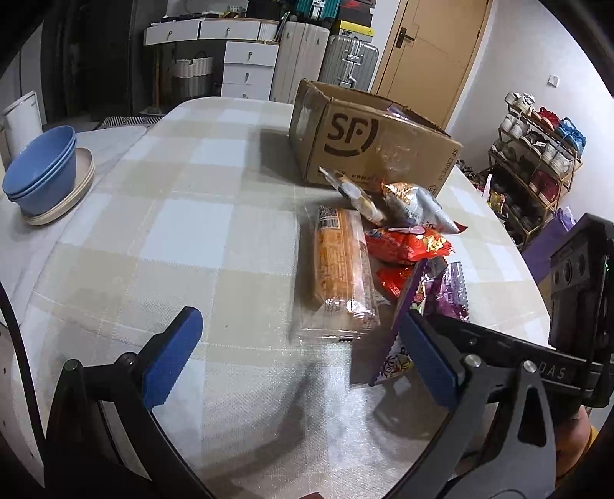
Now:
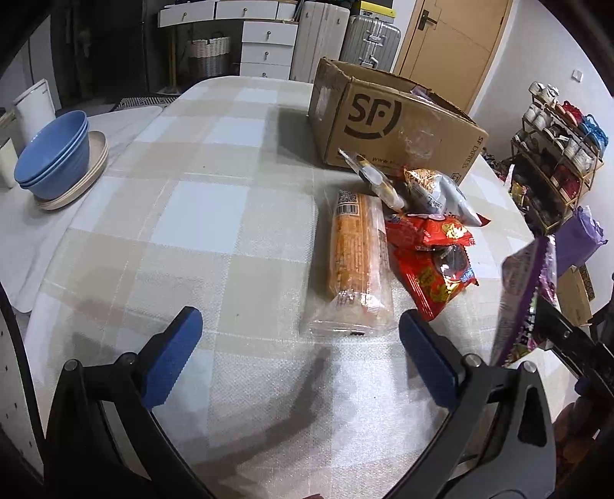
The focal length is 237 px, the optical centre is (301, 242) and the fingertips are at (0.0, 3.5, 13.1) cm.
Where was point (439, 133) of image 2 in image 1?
[415, 148]
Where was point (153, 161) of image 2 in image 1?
[141, 178]
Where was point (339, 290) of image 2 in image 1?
[325, 298]
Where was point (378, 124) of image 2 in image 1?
[356, 141]
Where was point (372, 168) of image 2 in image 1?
[350, 183]
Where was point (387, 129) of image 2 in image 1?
[365, 146]
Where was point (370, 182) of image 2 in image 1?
[349, 197]
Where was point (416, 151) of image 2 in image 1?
[393, 167]
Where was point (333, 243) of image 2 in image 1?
[316, 255]
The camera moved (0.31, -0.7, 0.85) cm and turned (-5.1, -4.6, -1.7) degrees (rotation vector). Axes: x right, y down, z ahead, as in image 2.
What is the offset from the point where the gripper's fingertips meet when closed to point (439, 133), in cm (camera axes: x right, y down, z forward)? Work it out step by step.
Match in image 1: (415, 148)
Lens distortion: too large to triangulate
Depth by eye ≈ 23.1 cm
Right of the camera ≈ 16.9 cm
Down from the camera ≈ -13.3 cm
Offset = (right, down, depth) − fingertips = (16.9, -13.3, 23.1) − (0.0, 3.5, 13.1) = (16.9, -16.8, 10.0) cm
Would the fingertips close on that exact spot? no
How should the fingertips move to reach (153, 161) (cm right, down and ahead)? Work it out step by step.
Match in image 1: (141, 178)
Lens distortion: too large to triangulate
Depth by eye ≈ 24.3 cm
Right of the camera ≈ -18.6 cm
Down from the camera ≈ -10.3 cm
Offset = (right, down, depth) − fingertips = (-18.6, -10.3, 24.3) − (0.0, 3.5, 13.1) = (-18.6, -13.8, 11.2) cm
Would the fingertips close on that exact spot? no
